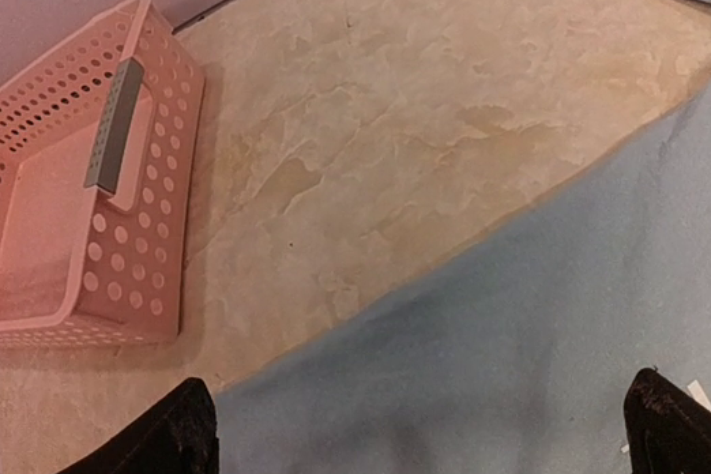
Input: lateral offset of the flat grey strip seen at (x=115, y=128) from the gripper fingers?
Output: left by 0.148 metres
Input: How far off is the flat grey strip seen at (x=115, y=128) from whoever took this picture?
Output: 0.207 metres
